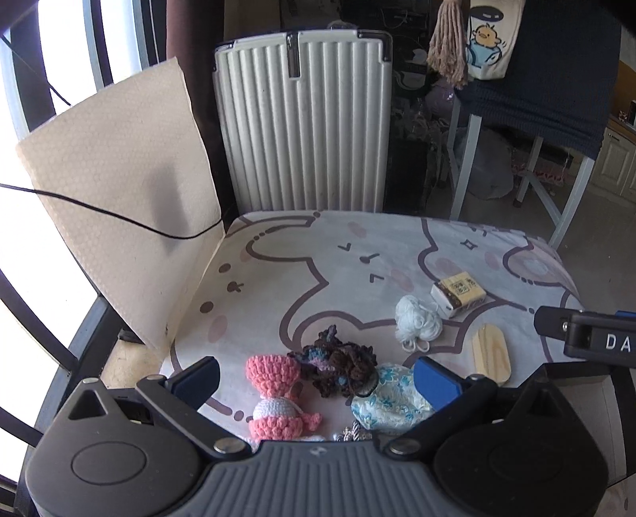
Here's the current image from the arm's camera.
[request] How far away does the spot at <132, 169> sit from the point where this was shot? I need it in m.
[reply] 0.294 metres
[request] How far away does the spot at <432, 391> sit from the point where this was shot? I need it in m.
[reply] 0.119 metres
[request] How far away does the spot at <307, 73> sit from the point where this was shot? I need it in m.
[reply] 0.427 metres
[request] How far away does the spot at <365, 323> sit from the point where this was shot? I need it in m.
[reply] 0.412 metres
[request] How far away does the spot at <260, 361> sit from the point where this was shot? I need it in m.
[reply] 0.310 metres
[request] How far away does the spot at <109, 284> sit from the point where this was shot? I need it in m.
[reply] 0.287 metres
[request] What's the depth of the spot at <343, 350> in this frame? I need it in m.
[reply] 0.326 metres
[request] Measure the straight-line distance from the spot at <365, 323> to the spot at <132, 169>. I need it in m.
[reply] 0.374 metres
